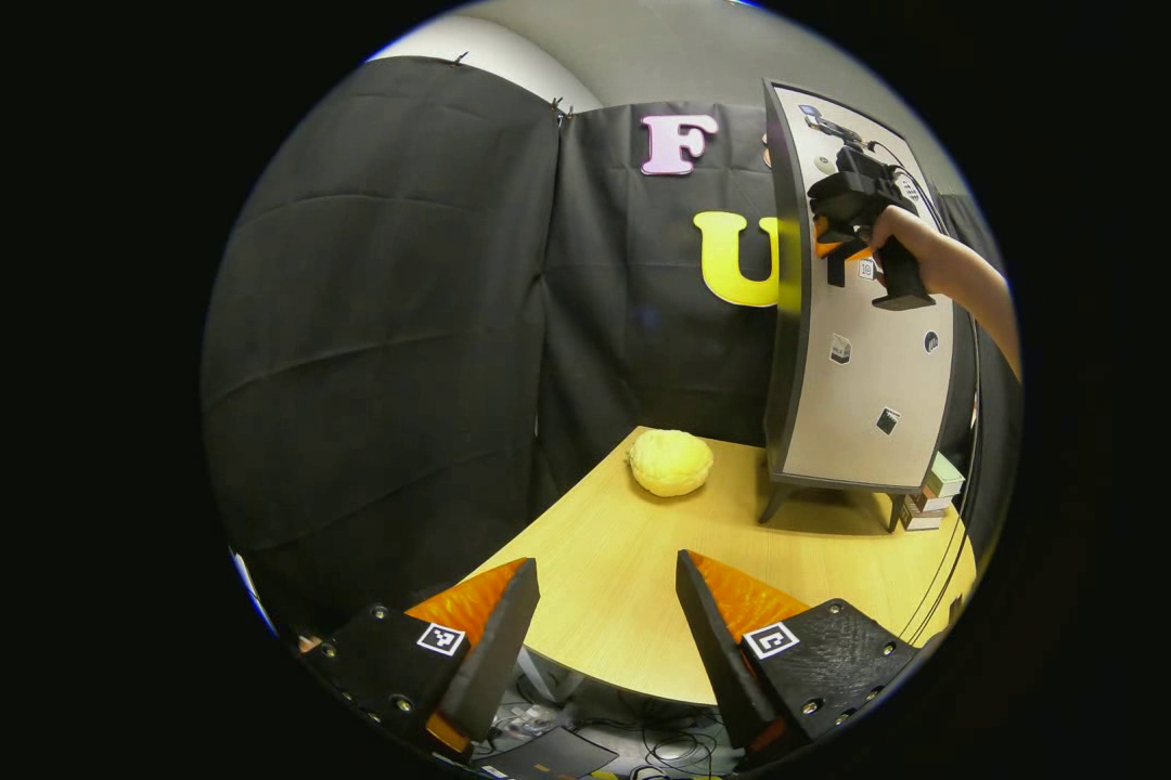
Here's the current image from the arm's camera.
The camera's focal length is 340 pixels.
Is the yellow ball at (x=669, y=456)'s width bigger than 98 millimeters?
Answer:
Yes.
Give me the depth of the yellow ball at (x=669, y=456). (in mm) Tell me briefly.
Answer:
The distance between the lens and the yellow ball at (x=669, y=456) is 704 millimeters.
